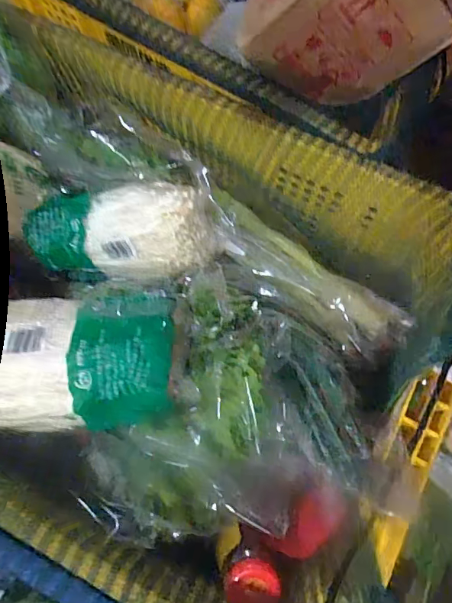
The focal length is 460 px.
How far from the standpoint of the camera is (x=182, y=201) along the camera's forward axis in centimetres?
42.7

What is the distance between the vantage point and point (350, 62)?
1.381 ft

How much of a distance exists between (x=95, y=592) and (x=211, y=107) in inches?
15.42

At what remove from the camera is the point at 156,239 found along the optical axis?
0.432 m

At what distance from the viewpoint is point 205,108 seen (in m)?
0.418

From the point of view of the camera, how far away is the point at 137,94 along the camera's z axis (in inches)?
17.27

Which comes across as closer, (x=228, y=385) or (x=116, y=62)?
(x=228, y=385)

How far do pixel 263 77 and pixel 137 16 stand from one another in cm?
14.1

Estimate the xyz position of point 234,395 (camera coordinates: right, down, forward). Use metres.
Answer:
(0.007, 0.076, 0.369)

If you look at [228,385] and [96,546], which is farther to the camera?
[228,385]

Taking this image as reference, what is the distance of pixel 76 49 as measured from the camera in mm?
438

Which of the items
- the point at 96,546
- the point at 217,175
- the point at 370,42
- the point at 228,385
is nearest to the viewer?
the point at 96,546

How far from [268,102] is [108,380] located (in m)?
0.279

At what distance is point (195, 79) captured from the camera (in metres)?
0.442

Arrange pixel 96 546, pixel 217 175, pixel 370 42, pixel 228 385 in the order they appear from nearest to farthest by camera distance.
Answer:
pixel 96 546
pixel 228 385
pixel 370 42
pixel 217 175

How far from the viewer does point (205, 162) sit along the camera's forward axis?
491mm

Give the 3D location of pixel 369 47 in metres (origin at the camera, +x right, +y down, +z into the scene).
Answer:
(0.129, -0.227, 0.408)

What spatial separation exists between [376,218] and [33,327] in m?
0.322

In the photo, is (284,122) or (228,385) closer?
(228,385)

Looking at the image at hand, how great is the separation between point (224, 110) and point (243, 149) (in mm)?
41

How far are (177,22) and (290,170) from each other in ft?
1.121

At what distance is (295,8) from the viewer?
0.391 meters

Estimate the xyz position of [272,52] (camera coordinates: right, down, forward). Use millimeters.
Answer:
(44, -233, 426)
